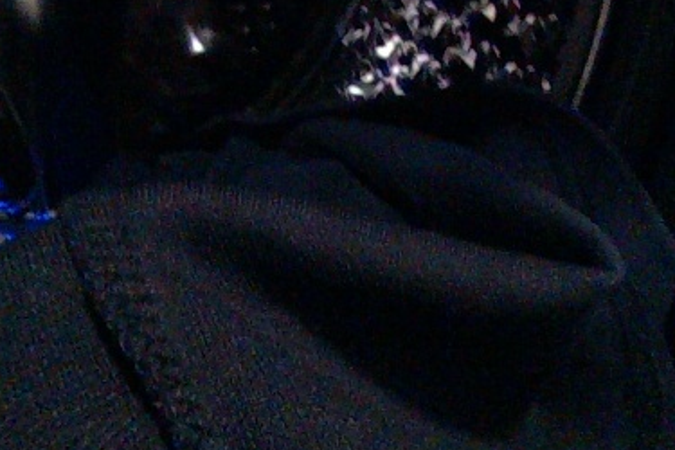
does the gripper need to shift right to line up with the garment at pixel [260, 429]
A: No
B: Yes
A
